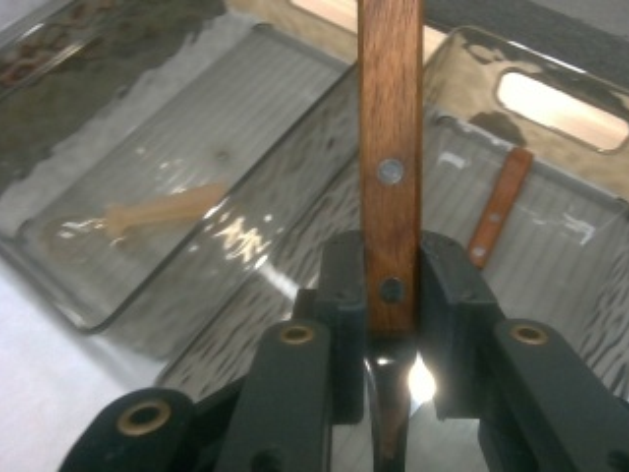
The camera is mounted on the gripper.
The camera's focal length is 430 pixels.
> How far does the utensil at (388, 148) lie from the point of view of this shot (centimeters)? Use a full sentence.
The utensil at (388, 148) lies at roughly 8.4 cm from the camera.
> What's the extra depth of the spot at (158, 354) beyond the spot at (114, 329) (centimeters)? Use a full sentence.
With the spot at (114, 329) set to zero depth, the spot at (158, 354) sits at 4.7 cm.
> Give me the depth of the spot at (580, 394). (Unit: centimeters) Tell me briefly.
The depth of the spot at (580, 394) is 5.2 cm.
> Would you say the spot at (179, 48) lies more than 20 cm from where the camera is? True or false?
True
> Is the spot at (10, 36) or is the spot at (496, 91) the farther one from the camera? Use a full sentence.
Comparing the spot at (496, 91) and the spot at (10, 36), the more distant object is the spot at (10, 36).
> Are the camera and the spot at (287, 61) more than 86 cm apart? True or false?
False
